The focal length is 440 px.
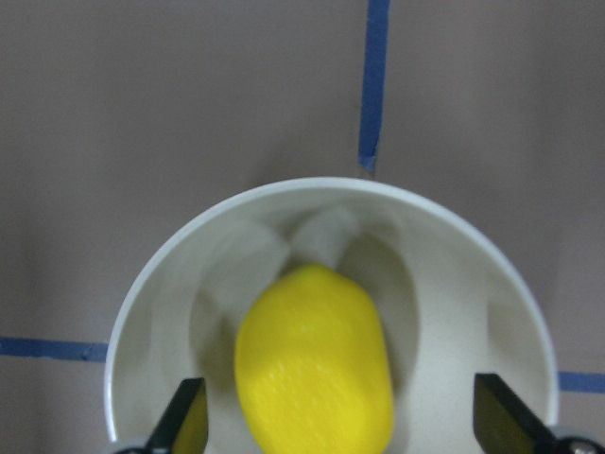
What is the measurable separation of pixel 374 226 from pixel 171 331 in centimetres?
10.2

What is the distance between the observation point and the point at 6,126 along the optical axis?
0.711 feet

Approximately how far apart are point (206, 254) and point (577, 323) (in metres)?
0.176

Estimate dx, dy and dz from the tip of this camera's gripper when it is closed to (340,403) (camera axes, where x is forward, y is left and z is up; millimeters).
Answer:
(-2, -1, -6)

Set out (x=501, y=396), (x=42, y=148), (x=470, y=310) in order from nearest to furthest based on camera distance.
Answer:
1. (x=501, y=396)
2. (x=470, y=310)
3. (x=42, y=148)

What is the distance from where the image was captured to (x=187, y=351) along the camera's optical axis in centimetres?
18.6

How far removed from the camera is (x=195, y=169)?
0.213m

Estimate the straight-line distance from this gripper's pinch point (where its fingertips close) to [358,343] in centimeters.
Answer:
1.7

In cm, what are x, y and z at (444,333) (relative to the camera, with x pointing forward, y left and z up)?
(20.9, -6.7, -5.1)

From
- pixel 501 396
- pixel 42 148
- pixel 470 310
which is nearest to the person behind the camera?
pixel 501 396

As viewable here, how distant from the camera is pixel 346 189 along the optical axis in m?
0.142

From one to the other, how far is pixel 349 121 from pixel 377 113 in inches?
0.53

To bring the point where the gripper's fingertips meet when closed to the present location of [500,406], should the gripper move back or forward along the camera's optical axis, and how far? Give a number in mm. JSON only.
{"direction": "back", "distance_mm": 37}

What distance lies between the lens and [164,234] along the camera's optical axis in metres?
0.217

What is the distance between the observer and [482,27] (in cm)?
19.8

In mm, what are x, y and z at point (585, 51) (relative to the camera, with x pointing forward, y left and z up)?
(197, -127, 79)

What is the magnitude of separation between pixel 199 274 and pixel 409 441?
0.135 m

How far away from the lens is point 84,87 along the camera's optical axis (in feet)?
0.696

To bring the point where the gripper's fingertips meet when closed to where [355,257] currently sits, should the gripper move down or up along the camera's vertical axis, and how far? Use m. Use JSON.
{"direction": "up", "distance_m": 0.043}

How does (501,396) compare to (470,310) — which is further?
(470,310)

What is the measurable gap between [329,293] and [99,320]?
13.2 cm

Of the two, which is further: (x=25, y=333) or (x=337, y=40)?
(x=25, y=333)

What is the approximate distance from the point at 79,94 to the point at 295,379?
0.553 ft

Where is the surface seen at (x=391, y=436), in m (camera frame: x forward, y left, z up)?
(0.219, -0.044, -0.105)

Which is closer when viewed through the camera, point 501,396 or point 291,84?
point 501,396

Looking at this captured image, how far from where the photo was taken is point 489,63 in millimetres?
200

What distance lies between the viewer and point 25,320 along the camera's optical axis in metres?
0.226
